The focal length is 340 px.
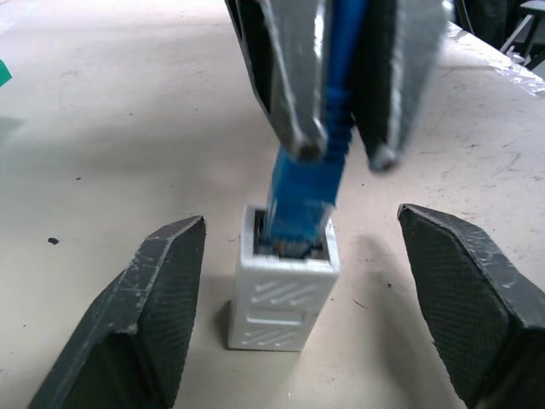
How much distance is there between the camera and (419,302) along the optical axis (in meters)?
0.09

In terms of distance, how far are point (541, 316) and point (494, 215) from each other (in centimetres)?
7.3

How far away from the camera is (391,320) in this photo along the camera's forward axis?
89 millimetres

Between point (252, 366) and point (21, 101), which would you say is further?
point (21, 101)

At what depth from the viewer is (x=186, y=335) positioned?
7.4 cm

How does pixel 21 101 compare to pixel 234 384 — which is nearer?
pixel 234 384

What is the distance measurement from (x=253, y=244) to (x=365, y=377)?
0.04 m

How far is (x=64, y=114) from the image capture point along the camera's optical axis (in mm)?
159

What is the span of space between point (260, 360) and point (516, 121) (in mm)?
168

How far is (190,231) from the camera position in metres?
0.08

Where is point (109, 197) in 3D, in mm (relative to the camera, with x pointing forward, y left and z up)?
(118, 58, 3)

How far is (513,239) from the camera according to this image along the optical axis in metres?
0.11

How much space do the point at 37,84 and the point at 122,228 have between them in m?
0.13

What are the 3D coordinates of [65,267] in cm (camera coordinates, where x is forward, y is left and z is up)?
(9.7, 6.0, -1.8)

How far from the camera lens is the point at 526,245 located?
107mm

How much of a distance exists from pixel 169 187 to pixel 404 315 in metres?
0.09

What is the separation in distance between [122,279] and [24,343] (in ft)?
0.14

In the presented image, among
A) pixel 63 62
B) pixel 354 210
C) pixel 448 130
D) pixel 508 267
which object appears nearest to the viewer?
pixel 508 267

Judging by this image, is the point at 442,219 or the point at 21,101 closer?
the point at 442,219

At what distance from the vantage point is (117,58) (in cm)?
21.1

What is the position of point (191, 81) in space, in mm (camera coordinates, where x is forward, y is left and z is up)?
(186, 45, 69)

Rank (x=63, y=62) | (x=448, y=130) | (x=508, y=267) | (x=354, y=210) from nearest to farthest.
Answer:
(x=508, y=267) < (x=354, y=210) < (x=448, y=130) < (x=63, y=62)

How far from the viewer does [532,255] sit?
0.10m
